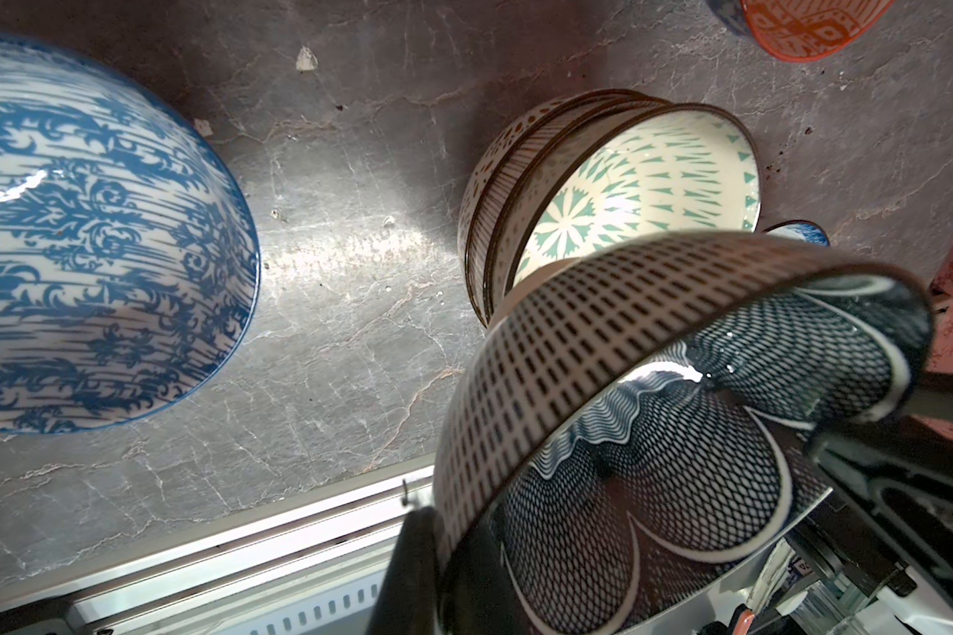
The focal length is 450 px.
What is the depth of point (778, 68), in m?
0.271
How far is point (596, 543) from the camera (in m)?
0.137
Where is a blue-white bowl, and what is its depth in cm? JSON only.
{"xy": [35, 255], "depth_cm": 16.8}
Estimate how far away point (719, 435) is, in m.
0.136
